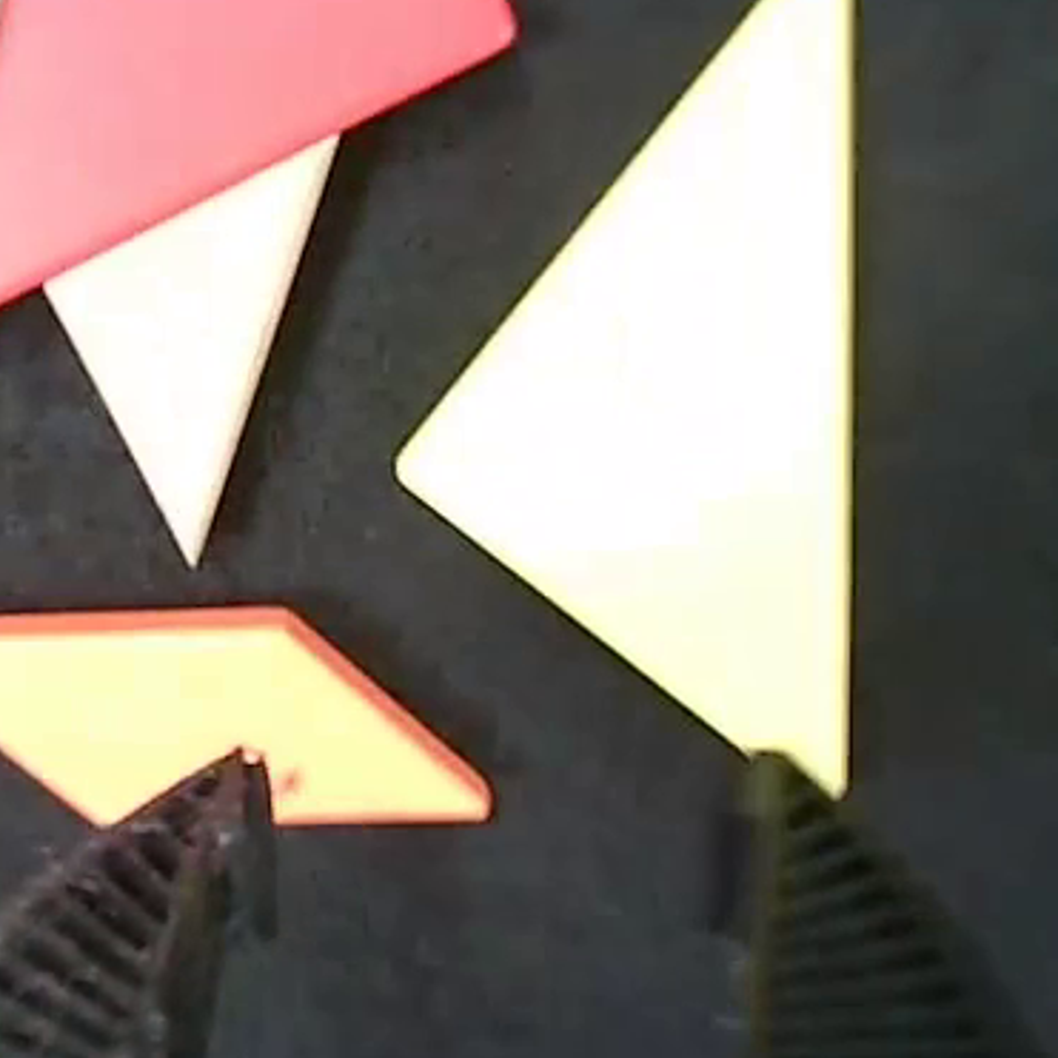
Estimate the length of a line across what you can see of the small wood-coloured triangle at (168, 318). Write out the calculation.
True size ≈ 2.4 cm
Edges: (52, 280), (266, 351)
Size in pixels = √((266 - 52)² + (351 - 280)²) = 225 px
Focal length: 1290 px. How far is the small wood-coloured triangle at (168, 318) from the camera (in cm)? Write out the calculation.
Distance = focal length × true size / size in pixels = 1290 × 2.4 / 225 = 13.8 cm
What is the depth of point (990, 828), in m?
0.161
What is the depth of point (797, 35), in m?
0.130
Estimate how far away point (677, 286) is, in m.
0.139
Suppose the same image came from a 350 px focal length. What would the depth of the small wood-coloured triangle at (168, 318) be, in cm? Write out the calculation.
Distance = focal length × true size / size in pixels = 350 × 2.4 / 225 = 3.7 cm
